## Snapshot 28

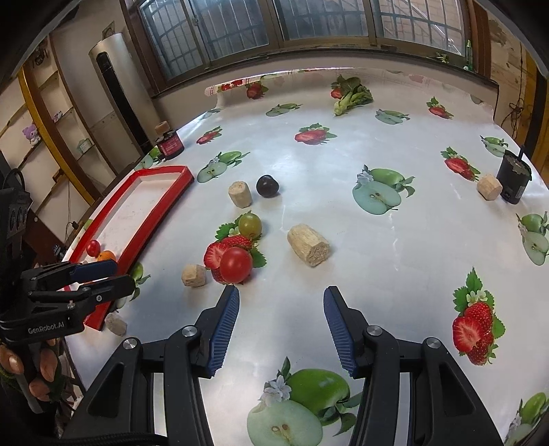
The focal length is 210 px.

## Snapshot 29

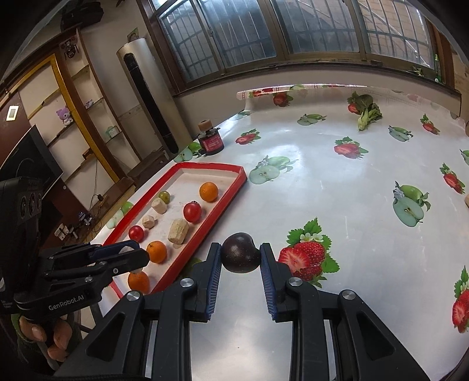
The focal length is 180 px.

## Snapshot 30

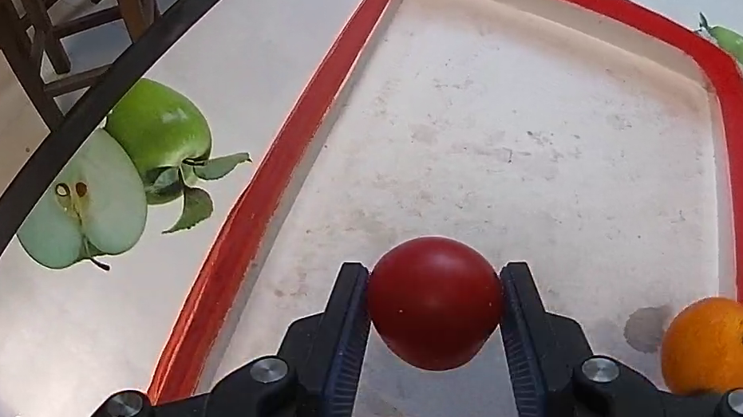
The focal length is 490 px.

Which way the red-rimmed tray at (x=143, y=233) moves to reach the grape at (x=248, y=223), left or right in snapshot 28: right.
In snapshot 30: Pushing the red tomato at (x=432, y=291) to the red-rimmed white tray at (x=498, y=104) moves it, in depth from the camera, farther
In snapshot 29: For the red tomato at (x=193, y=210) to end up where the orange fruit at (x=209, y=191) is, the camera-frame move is 2.3 cm right, 3.3 cm up and 2.3 cm forward.
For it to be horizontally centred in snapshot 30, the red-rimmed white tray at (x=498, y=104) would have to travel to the left.
